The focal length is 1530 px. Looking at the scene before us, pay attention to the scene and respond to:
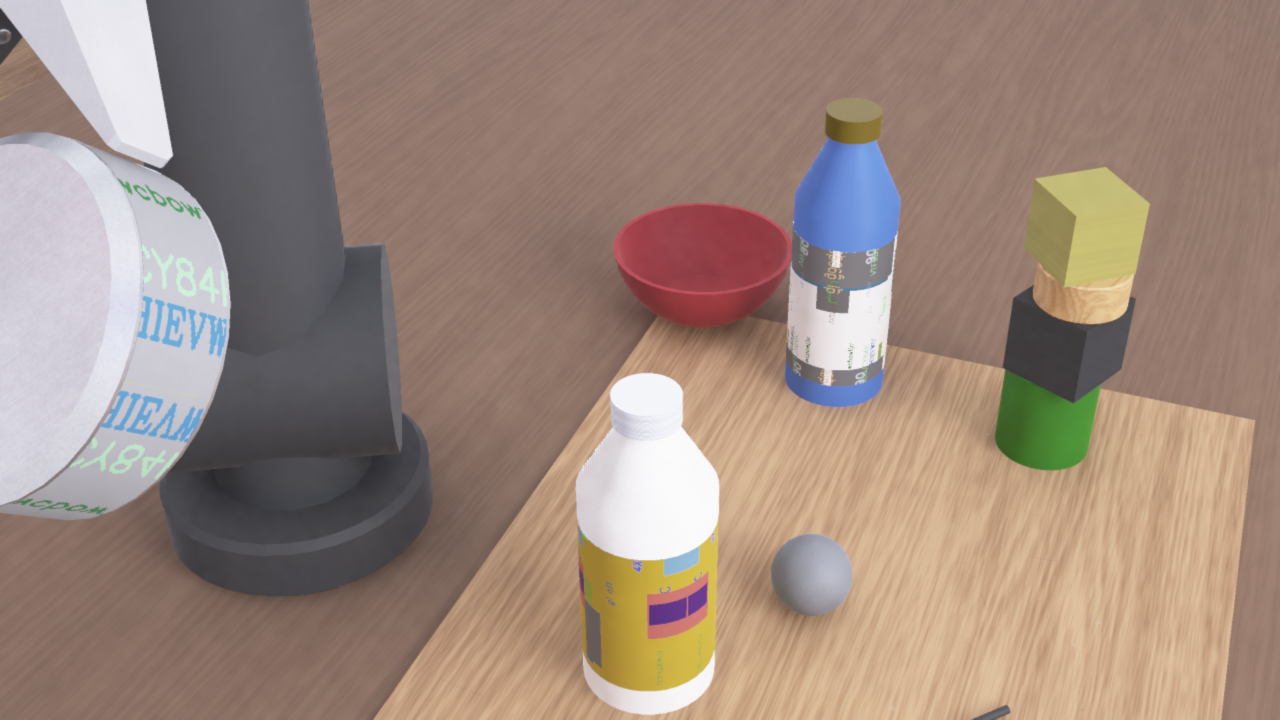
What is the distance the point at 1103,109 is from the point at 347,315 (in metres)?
0.73

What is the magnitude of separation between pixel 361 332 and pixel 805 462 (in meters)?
0.27

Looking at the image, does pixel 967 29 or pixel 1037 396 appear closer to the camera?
pixel 1037 396

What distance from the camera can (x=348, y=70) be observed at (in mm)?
1294

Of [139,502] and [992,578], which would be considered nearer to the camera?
[992,578]

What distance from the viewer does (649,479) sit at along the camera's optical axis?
636 mm

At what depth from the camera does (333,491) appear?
2.549ft

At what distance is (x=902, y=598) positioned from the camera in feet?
2.50

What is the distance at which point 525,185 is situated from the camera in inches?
44.27

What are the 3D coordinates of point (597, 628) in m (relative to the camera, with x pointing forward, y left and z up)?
(0.683, 0.019, -0.120)

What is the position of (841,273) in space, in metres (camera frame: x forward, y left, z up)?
(0.841, -0.111, 0.047)

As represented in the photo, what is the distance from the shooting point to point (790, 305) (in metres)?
0.88

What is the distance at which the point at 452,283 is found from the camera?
1014 millimetres

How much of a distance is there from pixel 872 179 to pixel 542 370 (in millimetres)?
237

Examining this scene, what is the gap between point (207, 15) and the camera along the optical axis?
610 mm

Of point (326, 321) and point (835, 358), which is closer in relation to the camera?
point (326, 321)

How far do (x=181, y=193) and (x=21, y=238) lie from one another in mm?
36
